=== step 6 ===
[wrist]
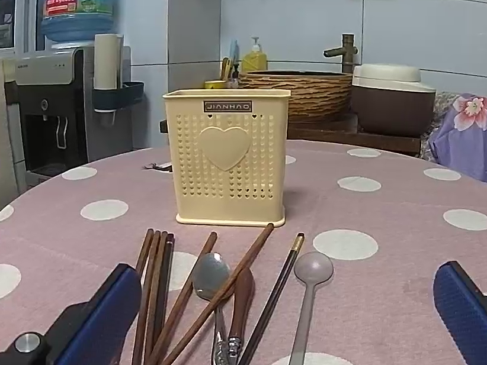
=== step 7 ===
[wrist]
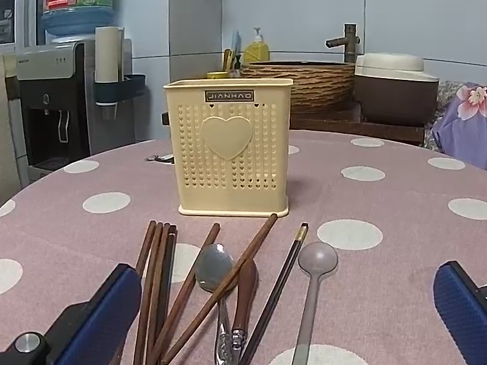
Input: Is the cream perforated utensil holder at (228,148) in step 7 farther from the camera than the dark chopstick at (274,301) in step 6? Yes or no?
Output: yes
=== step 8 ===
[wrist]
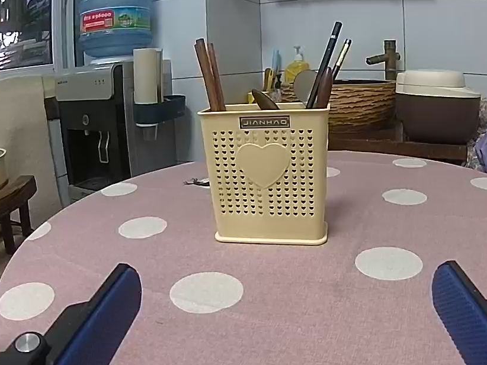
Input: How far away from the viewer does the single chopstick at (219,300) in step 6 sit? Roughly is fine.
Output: 28 centimetres
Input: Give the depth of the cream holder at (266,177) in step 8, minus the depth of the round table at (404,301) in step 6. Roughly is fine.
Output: 11 centimetres
